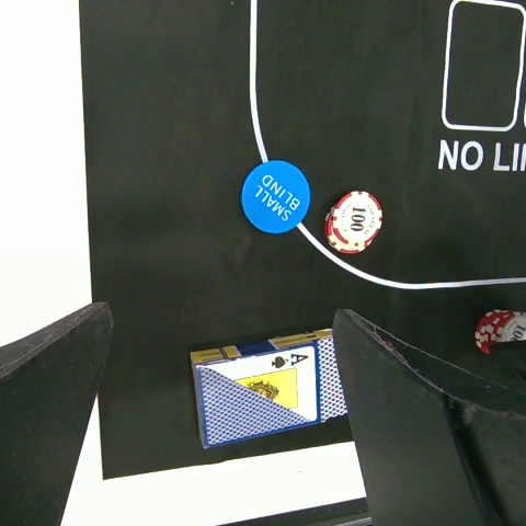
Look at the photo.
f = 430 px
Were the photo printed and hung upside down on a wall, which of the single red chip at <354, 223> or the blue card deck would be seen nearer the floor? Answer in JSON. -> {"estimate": "the single red chip"}
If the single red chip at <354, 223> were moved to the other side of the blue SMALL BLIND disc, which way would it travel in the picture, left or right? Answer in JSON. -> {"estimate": "left"}
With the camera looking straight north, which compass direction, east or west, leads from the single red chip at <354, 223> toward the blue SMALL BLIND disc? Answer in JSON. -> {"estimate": "west"}
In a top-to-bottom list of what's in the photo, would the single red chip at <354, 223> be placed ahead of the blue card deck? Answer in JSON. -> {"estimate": "yes"}
